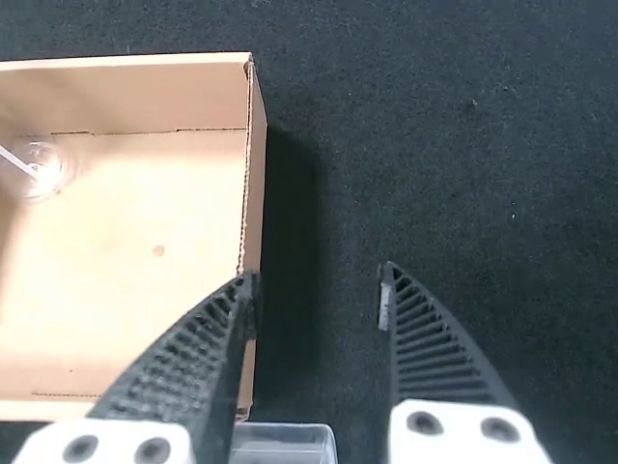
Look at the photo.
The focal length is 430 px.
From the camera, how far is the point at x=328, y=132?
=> About 9.1 inches
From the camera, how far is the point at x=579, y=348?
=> About 7.4 inches
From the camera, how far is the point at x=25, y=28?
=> About 10.6 inches
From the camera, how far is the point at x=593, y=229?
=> About 8.1 inches
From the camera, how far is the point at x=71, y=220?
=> About 8.6 inches
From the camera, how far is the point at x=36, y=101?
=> About 8.2 inches
